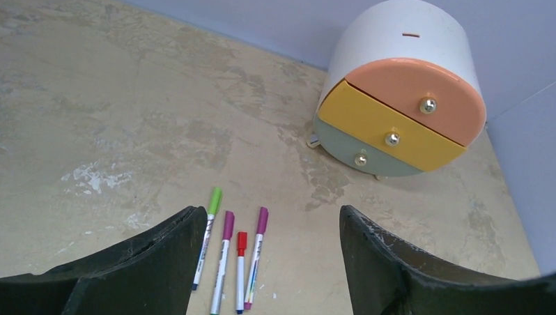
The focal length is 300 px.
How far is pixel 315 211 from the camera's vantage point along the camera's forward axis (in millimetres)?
497

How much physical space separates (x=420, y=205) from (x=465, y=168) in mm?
214

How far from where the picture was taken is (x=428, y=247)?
1.807 ft

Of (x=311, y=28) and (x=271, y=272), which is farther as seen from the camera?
(x=311, y=28)

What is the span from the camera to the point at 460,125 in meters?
0.410

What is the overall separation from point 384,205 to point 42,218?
51.9 centimetres

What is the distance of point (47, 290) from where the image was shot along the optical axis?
0.051 metres

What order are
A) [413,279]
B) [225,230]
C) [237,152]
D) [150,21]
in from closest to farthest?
[413,279], [225,230], [237,152], [150,21]

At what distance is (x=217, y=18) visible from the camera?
0.597 m

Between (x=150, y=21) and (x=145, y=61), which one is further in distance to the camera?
(x=150, y=21)

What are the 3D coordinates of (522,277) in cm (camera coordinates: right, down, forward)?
(51.4, 25.3, 60.5)

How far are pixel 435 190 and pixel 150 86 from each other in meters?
0.594

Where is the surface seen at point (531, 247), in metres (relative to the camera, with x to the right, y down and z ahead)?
(0.596, 0.210, 0.675)

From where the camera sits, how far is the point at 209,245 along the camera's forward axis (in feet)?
1.344

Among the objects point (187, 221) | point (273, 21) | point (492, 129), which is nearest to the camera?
point (187, 221)

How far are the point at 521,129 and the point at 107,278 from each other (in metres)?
0.987

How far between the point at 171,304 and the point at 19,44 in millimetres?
525

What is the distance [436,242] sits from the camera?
562 mm

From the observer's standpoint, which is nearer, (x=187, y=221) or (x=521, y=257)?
(x=187, y=221)

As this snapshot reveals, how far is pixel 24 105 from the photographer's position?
408mm

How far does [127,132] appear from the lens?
44.2 centimetres

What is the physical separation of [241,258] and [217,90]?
0.294m

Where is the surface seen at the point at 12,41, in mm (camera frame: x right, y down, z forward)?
(-383, -167, 444)
